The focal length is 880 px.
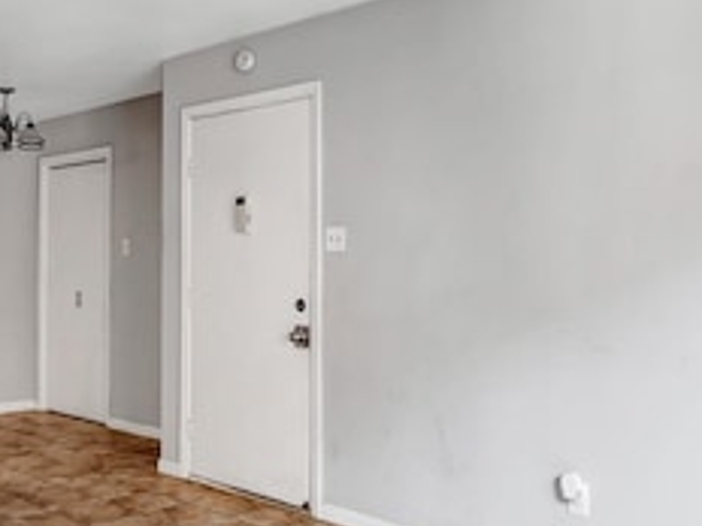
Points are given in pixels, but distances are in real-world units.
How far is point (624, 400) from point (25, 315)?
5050mm

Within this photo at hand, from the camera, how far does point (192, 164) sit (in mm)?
5006

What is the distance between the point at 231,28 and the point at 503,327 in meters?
2.06

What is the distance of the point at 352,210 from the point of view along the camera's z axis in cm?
428

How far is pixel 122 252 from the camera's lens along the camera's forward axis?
20.8 feet

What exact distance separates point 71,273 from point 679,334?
15.7 feet

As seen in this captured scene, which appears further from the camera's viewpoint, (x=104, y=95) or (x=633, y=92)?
(x=104, y=95)

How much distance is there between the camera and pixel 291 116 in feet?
14.8

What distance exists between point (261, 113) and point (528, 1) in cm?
154

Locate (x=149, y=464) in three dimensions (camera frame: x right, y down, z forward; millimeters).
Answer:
(-1263, 1233, 5344)

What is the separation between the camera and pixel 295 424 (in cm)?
454

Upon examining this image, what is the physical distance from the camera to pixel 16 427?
20.6 ft

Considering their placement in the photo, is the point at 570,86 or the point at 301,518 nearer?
the point at 570,86

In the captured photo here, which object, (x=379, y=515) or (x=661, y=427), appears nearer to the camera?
(x=661, y=427)

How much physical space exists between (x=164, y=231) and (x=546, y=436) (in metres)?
2.55

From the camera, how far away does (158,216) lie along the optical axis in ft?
19.9

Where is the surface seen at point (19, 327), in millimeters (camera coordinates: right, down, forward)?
(-2744, 535, 6915)

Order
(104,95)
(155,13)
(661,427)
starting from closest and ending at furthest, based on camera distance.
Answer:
1. (661,427)
2. (155,13)
3. (104,95)

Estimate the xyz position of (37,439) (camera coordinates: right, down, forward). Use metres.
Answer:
(-2.19, 1.23, 5.89)

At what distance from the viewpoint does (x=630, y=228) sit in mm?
3470

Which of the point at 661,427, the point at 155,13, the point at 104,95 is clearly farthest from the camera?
the point at 104,95

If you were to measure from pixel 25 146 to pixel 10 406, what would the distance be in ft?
7.57

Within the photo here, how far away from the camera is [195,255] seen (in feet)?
16.5
